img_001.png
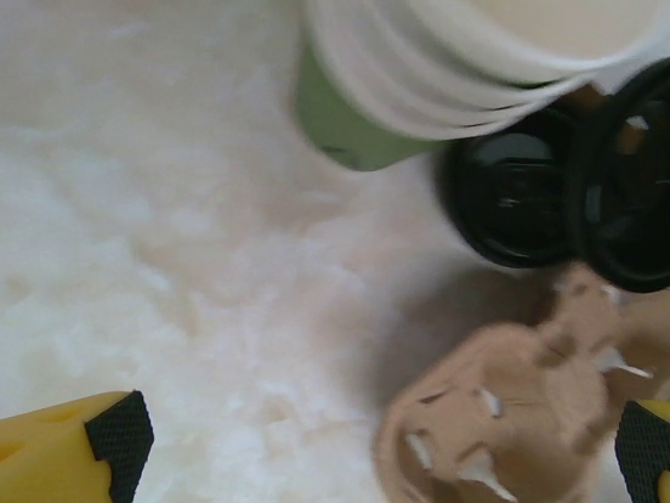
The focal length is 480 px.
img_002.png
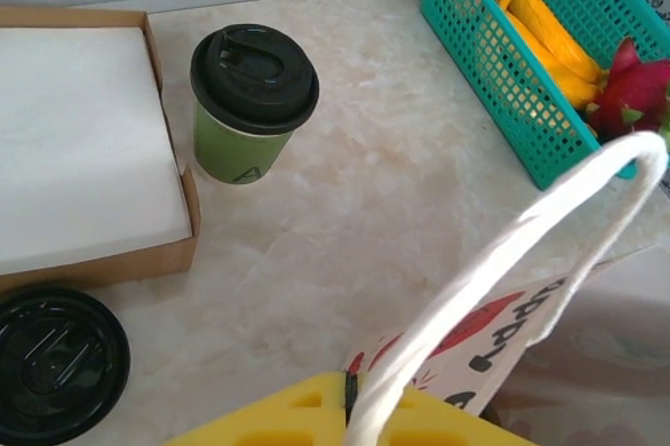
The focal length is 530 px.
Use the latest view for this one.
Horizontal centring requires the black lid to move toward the right.
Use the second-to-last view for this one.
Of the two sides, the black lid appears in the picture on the right.
